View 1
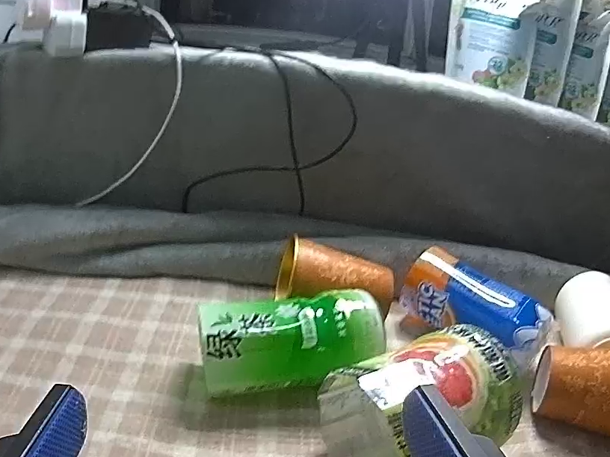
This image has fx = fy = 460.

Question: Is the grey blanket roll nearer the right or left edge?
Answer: Right.

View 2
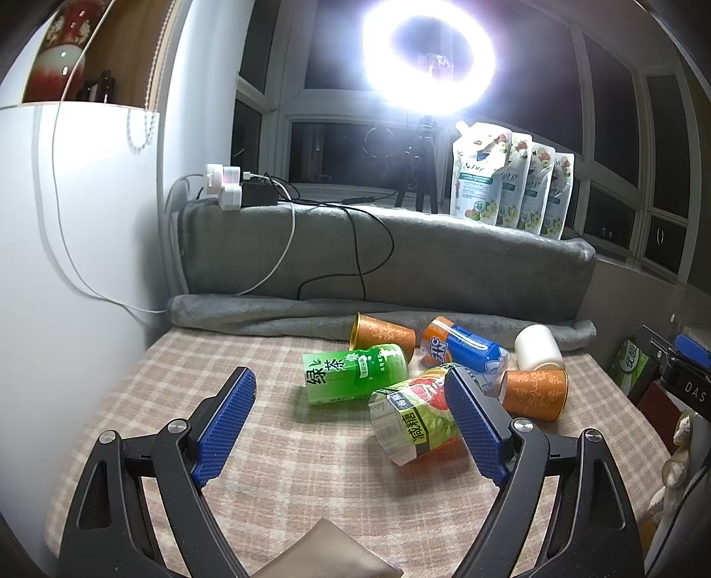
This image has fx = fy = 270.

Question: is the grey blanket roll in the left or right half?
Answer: Left.

